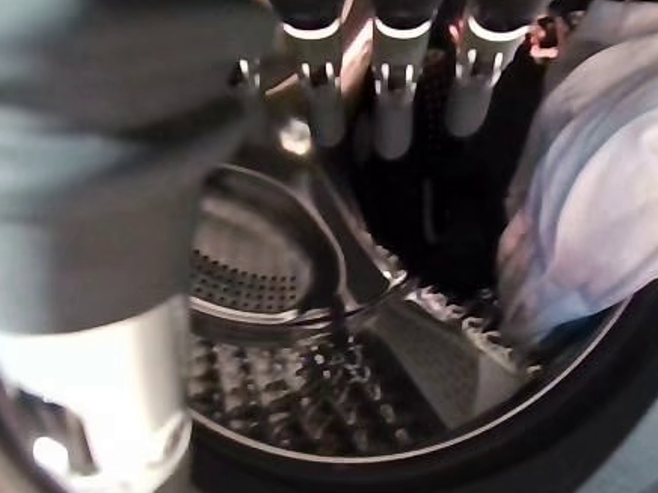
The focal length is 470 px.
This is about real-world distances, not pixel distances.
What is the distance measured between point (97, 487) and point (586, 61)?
11.86 inches

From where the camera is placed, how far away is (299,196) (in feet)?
1.882

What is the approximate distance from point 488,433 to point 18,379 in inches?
11.30

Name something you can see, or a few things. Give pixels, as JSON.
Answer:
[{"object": "white cloth", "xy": [627, 174]}]

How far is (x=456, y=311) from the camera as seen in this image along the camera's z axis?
1.628 ft

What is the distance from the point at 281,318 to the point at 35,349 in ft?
1.718

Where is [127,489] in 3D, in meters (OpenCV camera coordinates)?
(-0.035, 0.042, 0.082)

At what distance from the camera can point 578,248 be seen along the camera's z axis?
0.273 meters

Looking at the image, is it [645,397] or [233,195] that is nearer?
[645,397]

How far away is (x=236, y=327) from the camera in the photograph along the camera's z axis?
562mm

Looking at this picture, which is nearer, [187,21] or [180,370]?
[187,21]

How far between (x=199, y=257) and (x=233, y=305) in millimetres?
69

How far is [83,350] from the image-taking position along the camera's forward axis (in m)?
0.067

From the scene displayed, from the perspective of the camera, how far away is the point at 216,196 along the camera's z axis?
55.3cm

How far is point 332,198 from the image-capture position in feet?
1.923

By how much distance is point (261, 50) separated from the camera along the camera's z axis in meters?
0.065

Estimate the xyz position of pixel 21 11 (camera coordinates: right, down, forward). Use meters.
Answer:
(-0.029, -0.022, 0.046)

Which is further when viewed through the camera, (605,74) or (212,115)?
(605,74)
